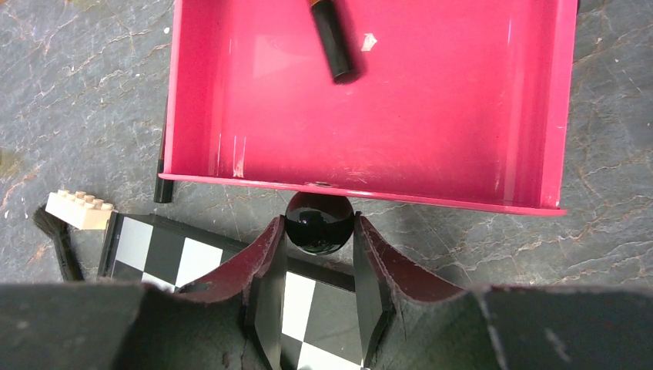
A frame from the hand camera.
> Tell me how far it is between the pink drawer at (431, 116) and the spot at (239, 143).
0.105 meters
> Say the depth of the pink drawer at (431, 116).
0.159 meters
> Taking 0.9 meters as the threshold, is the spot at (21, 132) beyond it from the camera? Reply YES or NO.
NO
